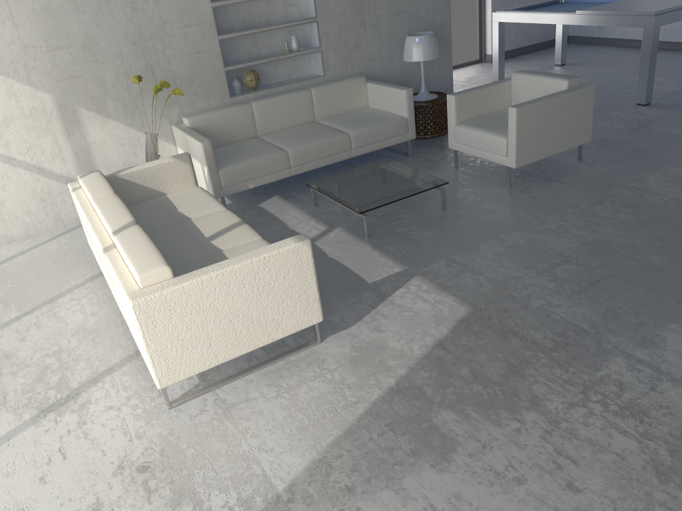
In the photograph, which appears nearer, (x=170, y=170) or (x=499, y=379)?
(x=499, y=379)

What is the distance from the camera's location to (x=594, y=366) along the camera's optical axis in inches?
99.1

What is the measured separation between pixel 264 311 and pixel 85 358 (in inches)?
43.4

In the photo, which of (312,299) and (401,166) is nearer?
(312,299)

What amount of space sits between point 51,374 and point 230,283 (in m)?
1.19

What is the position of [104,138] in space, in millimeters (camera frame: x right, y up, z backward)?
(-1879, 927, -4686)

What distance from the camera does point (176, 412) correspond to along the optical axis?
8.47ft

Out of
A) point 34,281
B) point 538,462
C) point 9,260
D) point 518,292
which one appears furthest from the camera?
point 9,260

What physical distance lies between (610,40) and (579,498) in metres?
8.15

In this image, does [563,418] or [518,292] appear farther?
[518,292]

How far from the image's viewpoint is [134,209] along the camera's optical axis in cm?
381

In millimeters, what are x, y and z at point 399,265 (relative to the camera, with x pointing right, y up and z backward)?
(346, -61, -3503)

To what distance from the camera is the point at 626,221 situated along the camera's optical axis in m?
3.65

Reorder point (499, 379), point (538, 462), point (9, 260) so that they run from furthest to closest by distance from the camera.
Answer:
point (9, 260) > point (499, 379) > point (538, 462)

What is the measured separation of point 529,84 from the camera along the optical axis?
4.62m

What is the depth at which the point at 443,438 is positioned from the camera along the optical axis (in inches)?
88.9

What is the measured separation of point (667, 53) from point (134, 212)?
7.13m

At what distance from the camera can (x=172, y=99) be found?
15.9 feet

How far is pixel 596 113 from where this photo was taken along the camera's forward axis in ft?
18.7

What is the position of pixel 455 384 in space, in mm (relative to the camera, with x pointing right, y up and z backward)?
(491, -551, -2523)

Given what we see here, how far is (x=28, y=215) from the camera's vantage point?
4604 millimetres

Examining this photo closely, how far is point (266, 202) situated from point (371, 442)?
2.75 m

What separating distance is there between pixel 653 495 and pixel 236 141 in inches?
158
